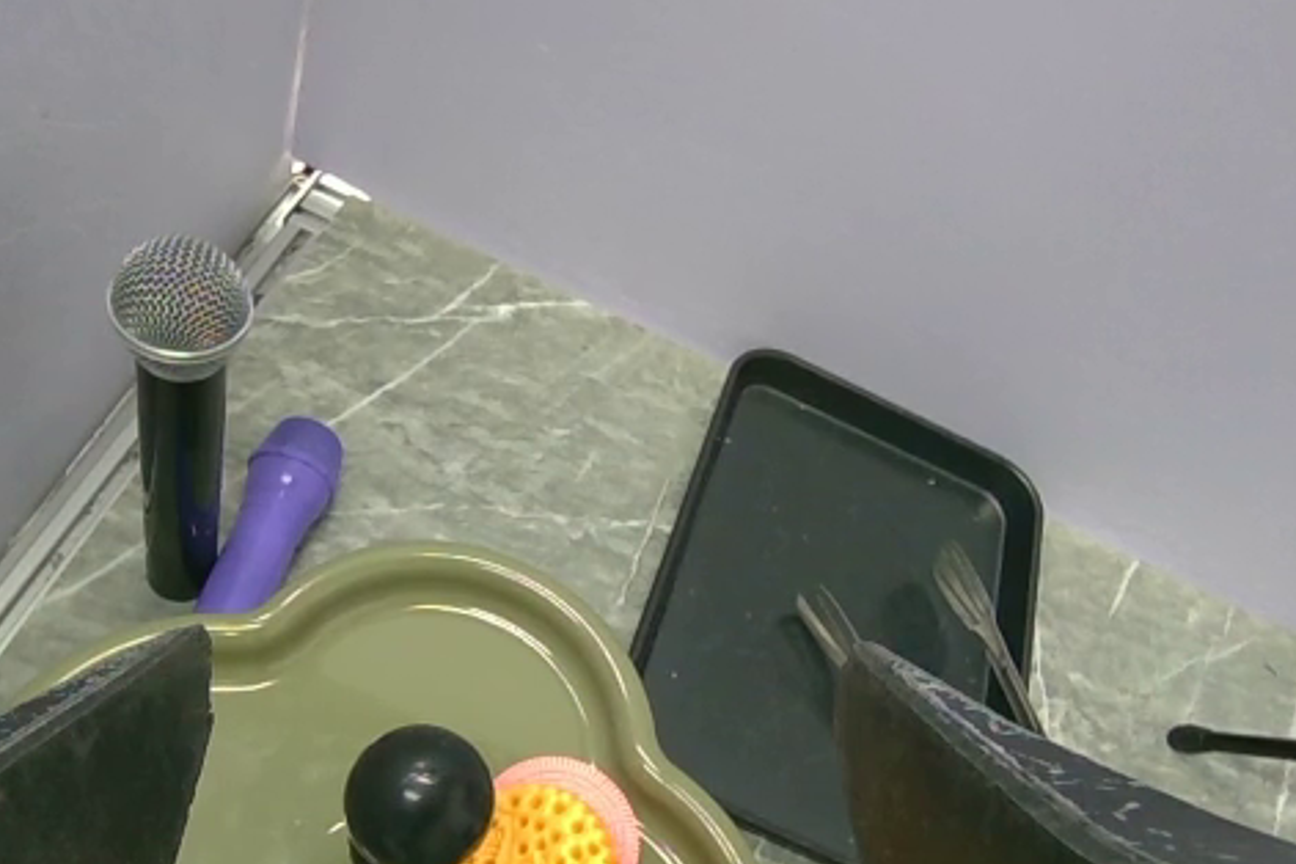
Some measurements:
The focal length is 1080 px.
**Would the microphone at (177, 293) have to shift right in the image to move horizontally toward the pink biscuit?
a: yes
b: no**
a

**In a mirror-image copy of this photo, is the black knob to the right or left of the microphone?
a: left
b: right**
a

**Treating the picture as a map oriented with south at the top, which is further south: the microphone or the pink biscuit?
a: the microphone
b: the pink biscuit**
a

**In a depth map coloured red for near and blue for far, would the microphone be bluer than the black knob?
a: yes
b: no**
a

**Which side of the black knob do I nudge, left or right, so it ends up closer to the middle of the image?
a: left
b: right**
a

